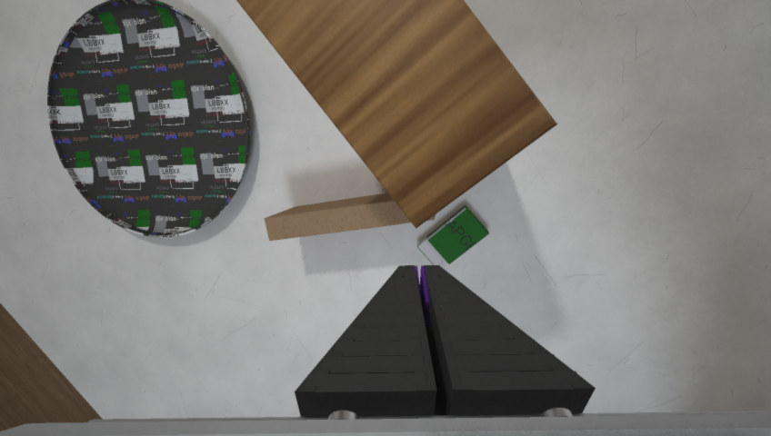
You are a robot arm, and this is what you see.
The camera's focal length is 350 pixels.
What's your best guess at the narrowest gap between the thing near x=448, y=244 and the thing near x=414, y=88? 2.9 cm
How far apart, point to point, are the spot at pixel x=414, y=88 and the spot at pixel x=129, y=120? 33.6 cm
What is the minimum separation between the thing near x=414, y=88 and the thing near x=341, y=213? 0.4 cm
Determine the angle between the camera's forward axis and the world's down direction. 16 deg
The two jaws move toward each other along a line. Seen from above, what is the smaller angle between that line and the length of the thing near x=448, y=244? 42 deg
